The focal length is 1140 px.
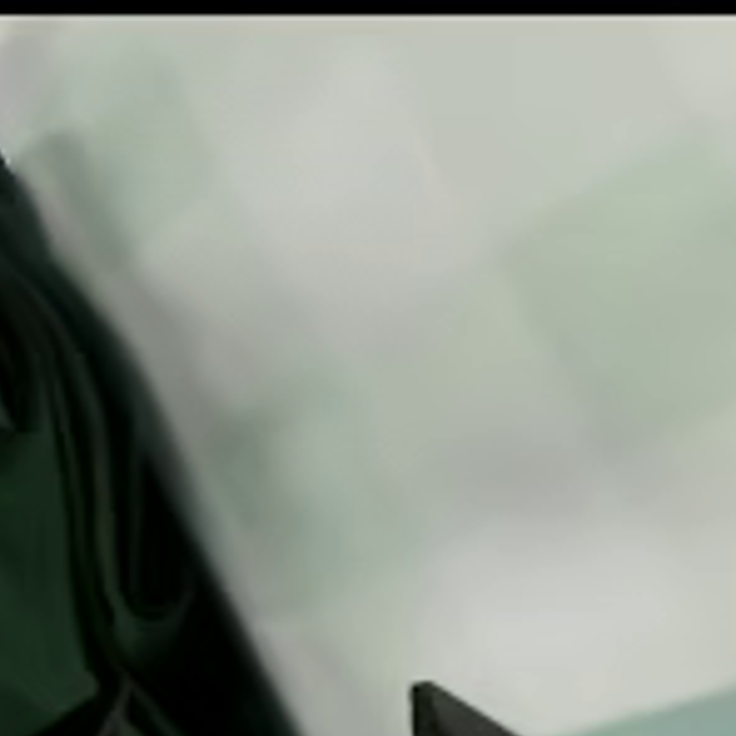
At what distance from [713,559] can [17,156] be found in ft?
0.588

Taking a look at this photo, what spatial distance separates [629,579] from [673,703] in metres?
0.025

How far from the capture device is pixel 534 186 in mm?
204

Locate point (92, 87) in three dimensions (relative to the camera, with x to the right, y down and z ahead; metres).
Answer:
(-0.061, -0.062, 0.254)

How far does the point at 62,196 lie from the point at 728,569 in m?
0.166

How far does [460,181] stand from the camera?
211 mm

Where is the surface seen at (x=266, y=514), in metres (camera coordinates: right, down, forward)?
(-0.023, 0.033, 0.251)

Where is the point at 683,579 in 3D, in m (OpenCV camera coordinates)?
(0.055, 0.037, 0.203)

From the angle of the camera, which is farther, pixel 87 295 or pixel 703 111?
pixel 87 295

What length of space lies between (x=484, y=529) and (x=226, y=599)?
0.073 meters

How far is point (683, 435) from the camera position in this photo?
0.198m

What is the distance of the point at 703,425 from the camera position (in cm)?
19.6

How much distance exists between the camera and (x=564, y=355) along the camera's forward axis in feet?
0.679

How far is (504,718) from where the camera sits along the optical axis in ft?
0.751

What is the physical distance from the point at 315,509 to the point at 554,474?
0.056 metres

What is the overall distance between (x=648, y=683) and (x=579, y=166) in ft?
0.307

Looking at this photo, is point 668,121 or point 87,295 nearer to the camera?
point 668,121

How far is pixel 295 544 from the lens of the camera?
24.8 centimetres

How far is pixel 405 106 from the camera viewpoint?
213 mm

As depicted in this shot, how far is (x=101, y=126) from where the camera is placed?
25.5cm
